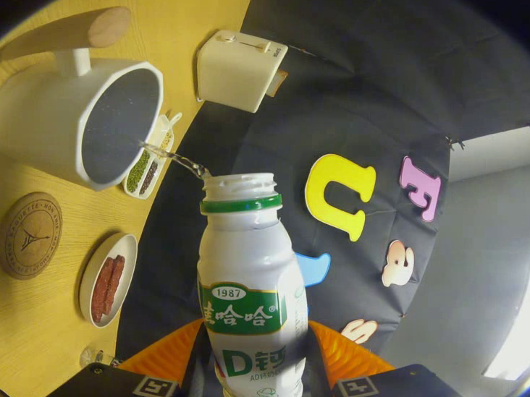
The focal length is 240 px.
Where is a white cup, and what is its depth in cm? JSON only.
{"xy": [80, 123], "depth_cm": 5.3}
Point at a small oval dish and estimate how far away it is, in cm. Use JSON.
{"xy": [108, 278], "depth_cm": 34.8}
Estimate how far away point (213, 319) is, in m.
0.106
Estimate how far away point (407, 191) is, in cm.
102.9
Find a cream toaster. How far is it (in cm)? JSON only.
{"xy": [236, 68], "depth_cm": 36.7}
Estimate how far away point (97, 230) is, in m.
0.303
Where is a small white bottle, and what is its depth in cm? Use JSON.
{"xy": [248, 278], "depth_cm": 9.8}
